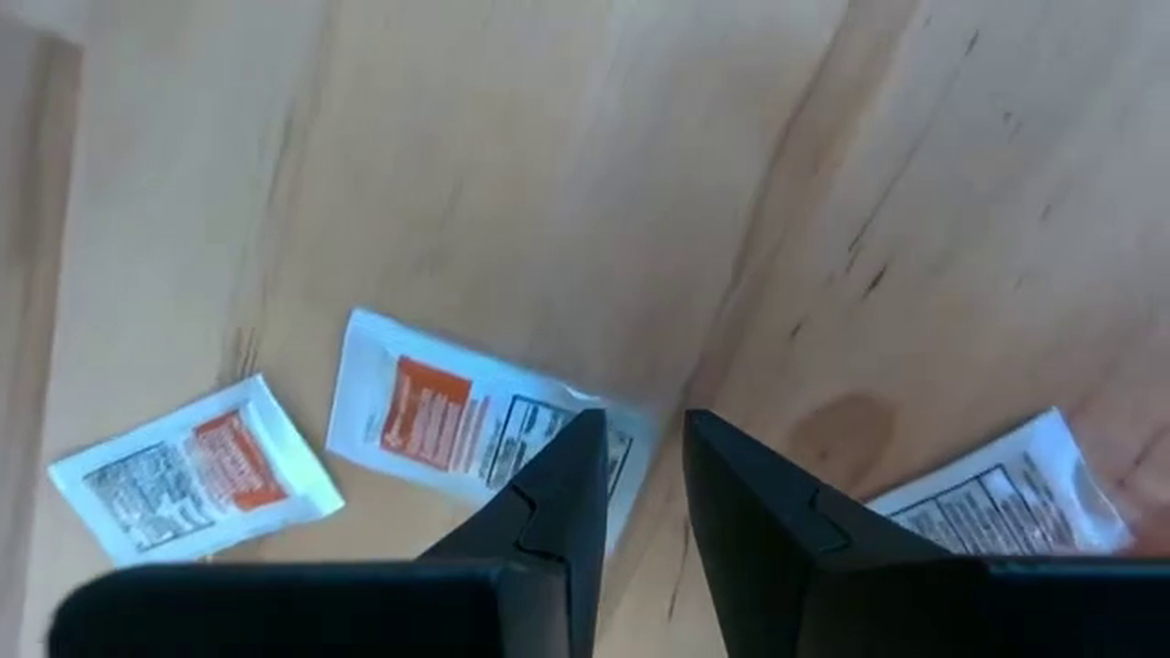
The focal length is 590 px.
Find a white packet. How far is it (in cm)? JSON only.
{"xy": [196, 483], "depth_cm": 14.0}
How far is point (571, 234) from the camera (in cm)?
11.4
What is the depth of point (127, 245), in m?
0.127
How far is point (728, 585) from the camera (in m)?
0.081
